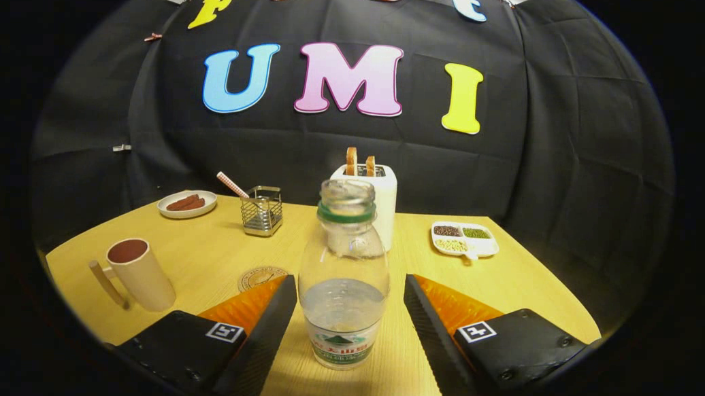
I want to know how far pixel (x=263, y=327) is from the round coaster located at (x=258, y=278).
Roughly 27.5 cm in a straight line.
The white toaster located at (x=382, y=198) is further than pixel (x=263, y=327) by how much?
By about 30.3 cm.
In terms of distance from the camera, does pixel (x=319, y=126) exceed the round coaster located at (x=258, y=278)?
yes
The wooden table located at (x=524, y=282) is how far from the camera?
29.8 cm from the camera.
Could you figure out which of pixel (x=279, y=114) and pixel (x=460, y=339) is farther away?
Pixel (x=279, y=114), it's more distant.
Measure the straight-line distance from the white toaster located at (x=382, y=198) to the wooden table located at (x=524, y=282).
Roughly 34.2 cm in a straight line.
